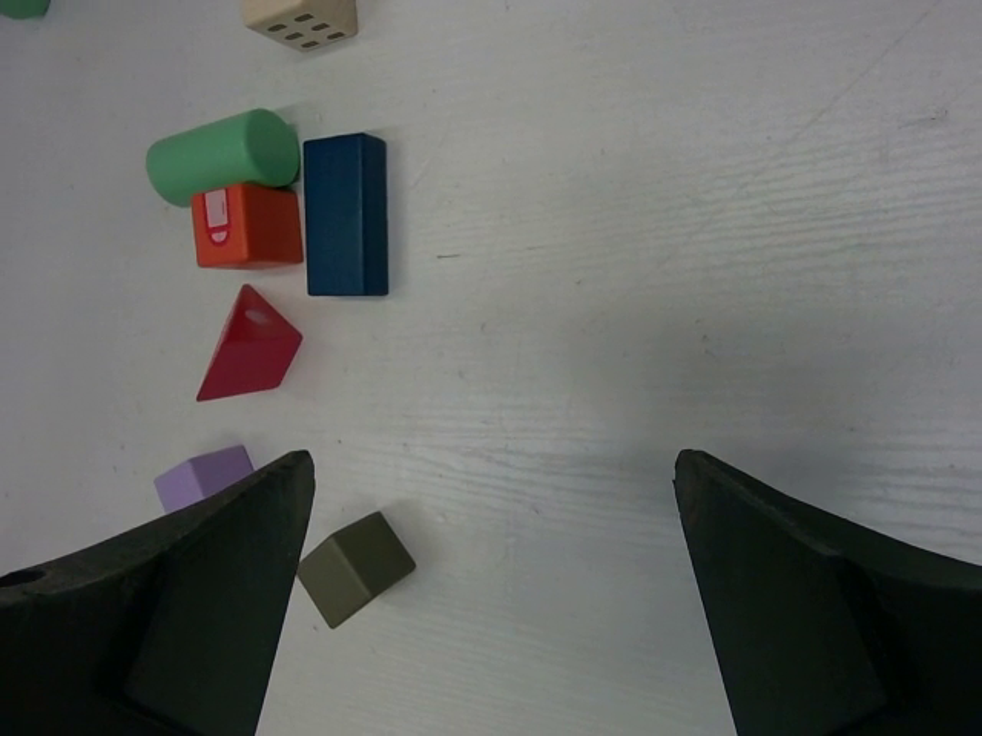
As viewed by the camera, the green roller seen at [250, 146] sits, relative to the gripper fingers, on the left.
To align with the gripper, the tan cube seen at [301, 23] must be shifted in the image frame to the right.
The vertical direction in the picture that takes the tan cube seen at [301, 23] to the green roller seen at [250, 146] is down.
